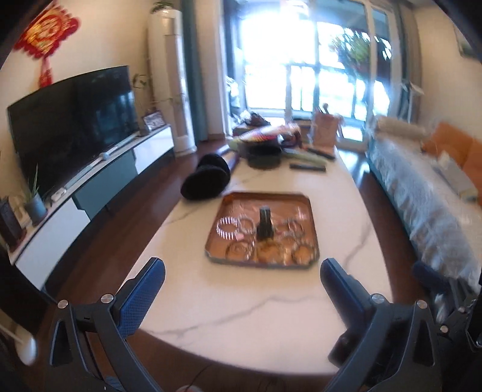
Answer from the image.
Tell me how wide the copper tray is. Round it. Approx. 10 inches.
